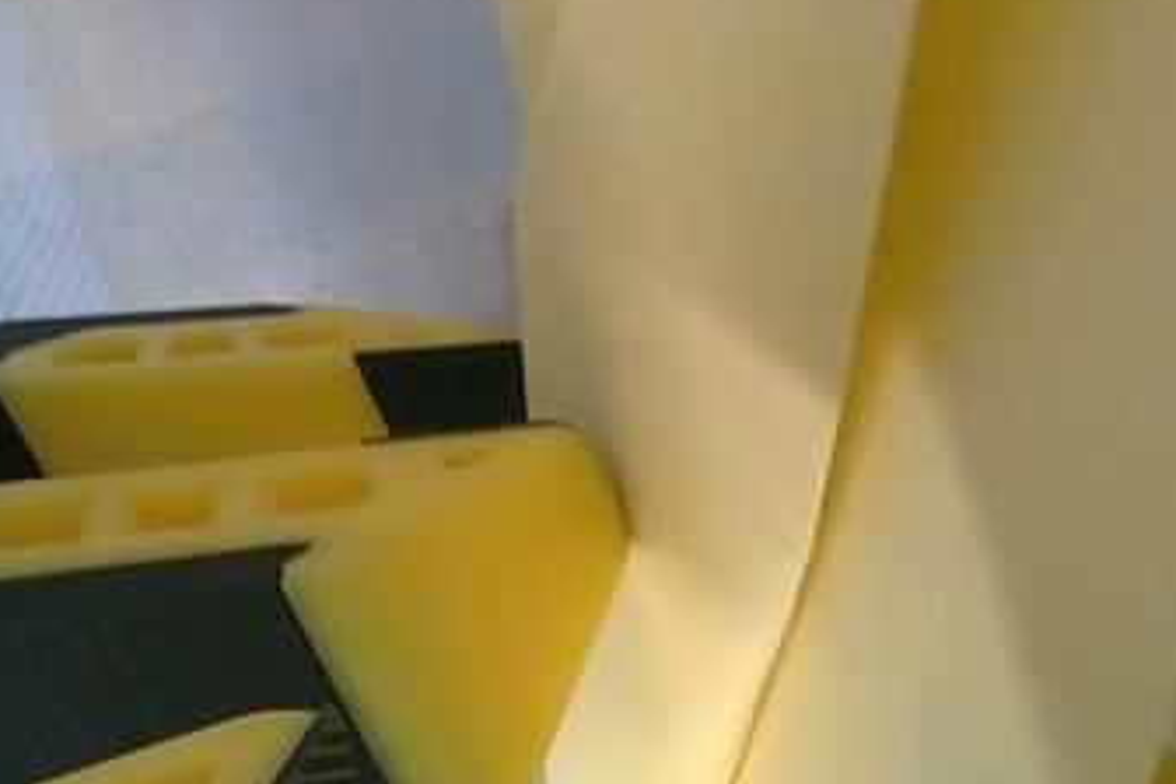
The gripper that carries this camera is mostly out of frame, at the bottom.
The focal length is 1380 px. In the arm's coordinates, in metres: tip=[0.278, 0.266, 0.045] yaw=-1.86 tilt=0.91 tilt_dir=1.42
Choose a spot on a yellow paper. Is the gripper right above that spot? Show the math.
Yellow paper: at (715, 117)
Going straight down, the gripper lands at: (908, 598)
Gap right in the picture ≈ -0.027 m
Gap up in the picture ≈ 0.031 m
Picture right, in the arm's axes = (cos(yaw), sin(yaw)) = (cos(-1.86), sin(-1.86)) = (-0.285, -0.958)
Picture up, in the arm's axes = (-sin(yaw), cos(yaw)) = (0.958, -0.285)
Move = gap right × picture right + gap up × picture up = -0.027 × (-0.285, -0.958) + 0.031 × (0.958, -0.285) = (0.037, 0.017) m
New position = tip + move = (0.278, 0.266) + (0.037, 0.017) = (0.315, 0.283) m
Distance to move = √(0.037² + 0.017²) = 0.041 m
Lined up (within 0.02 m)? 0.041 ≥ 0.02, so no
